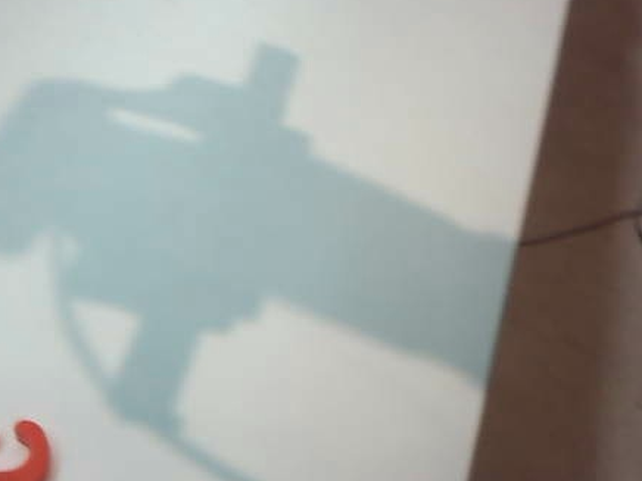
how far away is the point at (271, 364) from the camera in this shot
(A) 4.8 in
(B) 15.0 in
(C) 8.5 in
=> C
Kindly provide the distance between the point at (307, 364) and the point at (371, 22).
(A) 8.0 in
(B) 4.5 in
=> A
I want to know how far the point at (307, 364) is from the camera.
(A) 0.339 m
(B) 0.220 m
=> B
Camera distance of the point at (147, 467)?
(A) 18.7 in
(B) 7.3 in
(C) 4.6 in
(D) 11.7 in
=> B
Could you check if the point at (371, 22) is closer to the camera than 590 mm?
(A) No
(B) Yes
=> B
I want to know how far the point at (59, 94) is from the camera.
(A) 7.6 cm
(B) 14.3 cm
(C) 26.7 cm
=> C
